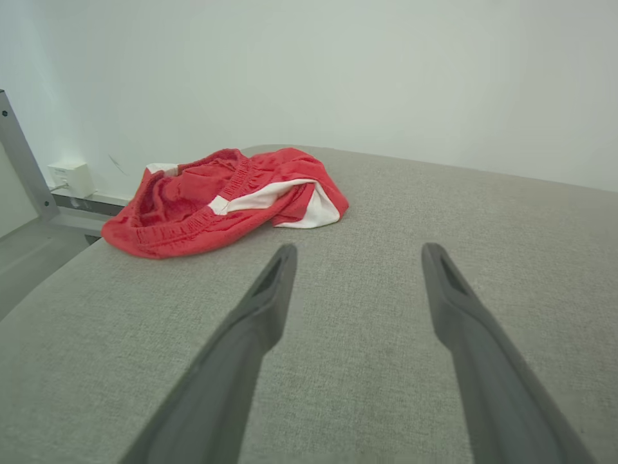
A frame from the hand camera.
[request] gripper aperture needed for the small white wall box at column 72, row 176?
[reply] 4.0 inches
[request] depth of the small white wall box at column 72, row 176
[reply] 31.8 inches
